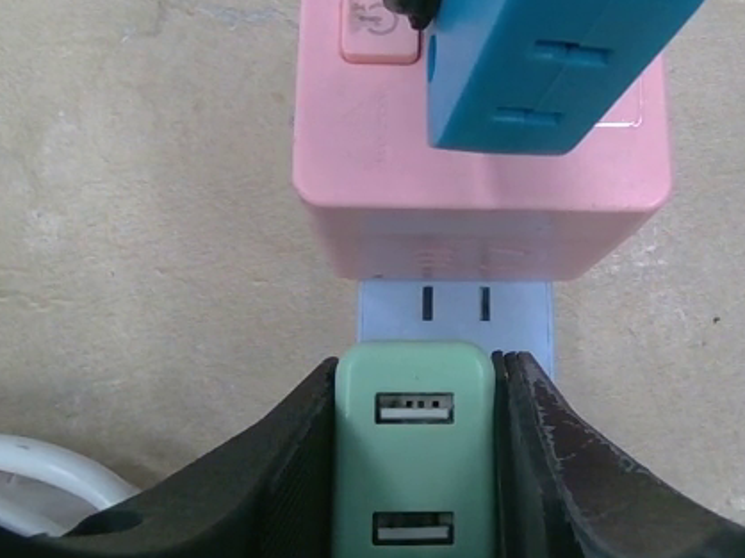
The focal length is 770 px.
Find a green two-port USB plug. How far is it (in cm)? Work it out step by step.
Pixel: (414, 476)
Edge pixels: (334, 475), (496, 475)
Size in the image = 496 - 334 = 162 px
Real size ≈ 2.5 cm
Depth = focal length * real size / size in the image = 770 * 2.5 / 162 = 11.9 cm
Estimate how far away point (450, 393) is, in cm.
12.2
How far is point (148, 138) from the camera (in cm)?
20.2
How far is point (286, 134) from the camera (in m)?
0.205
